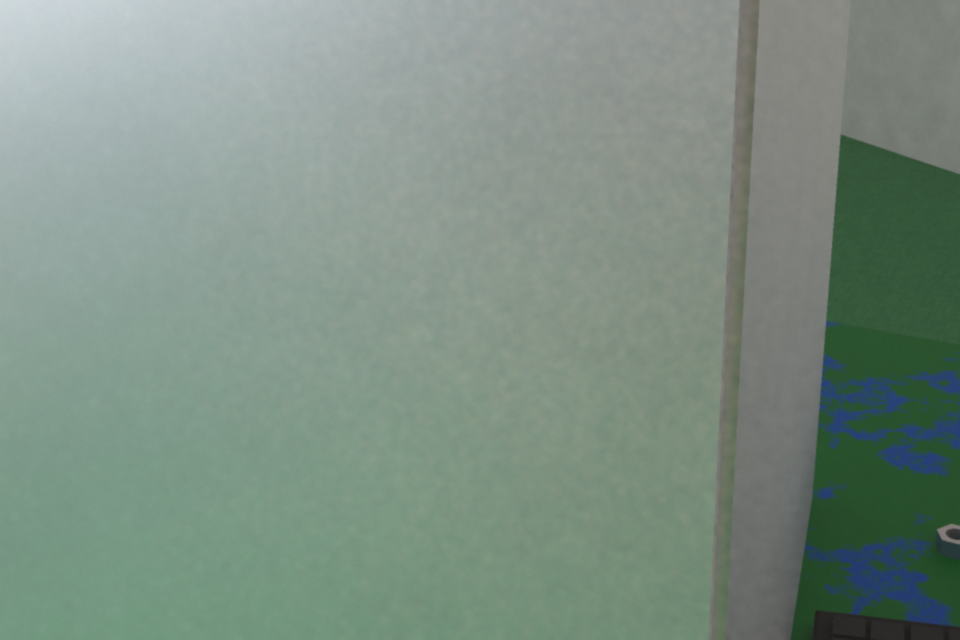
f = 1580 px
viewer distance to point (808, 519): 36.1 inches
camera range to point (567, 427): 14.8 inches
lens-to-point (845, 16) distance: 30.5 inches
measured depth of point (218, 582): 16.7 inches
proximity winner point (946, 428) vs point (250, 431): point (250, 431)
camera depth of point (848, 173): 146.4 inches
